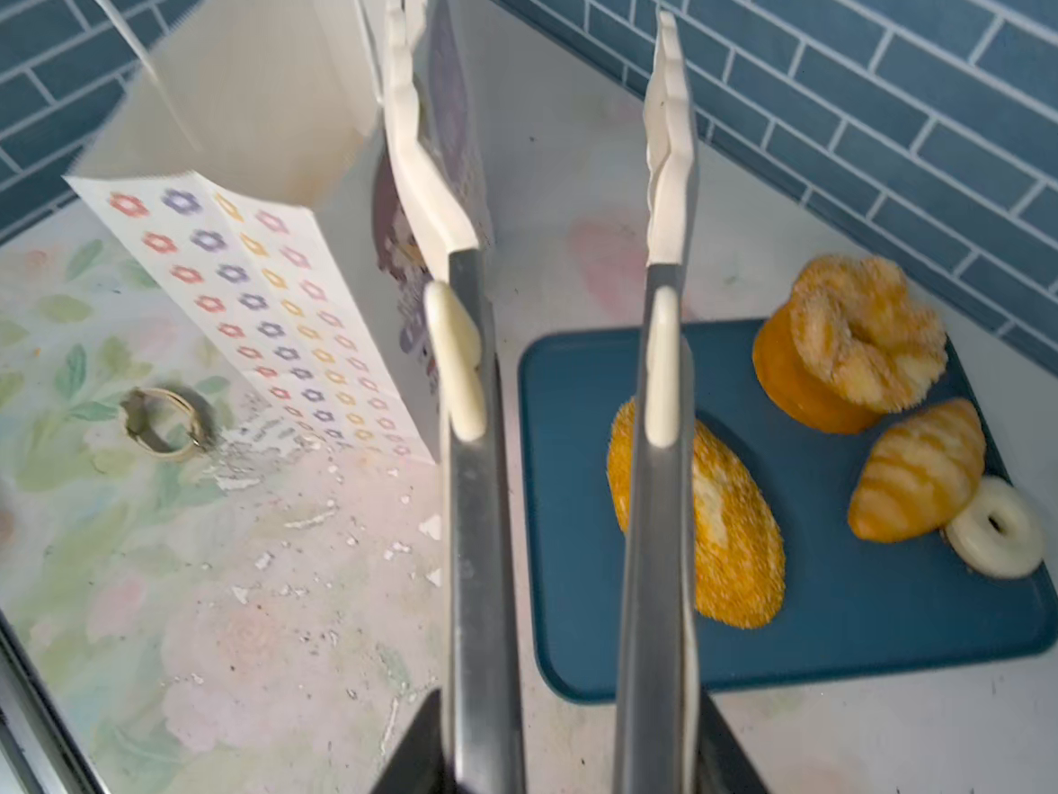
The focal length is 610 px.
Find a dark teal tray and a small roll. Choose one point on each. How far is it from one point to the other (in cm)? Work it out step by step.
Dark teal tray: pixel (881, 605), depth: about 44.6 cm
Small roll: pixel (995, 534), depth: about 43.9 cm
Difference in the image plane: about 9.4 cm
Depth difference = 44.6 - 43.9 = 0.7 cm
Distance = sqrt(difference in the image plane^2 + depth difference^2) = sqrt(9.4^2 + 0.7^2) = 9.4 cm
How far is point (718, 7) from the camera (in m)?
0.578
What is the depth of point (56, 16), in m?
0.554
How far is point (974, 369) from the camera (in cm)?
54.4
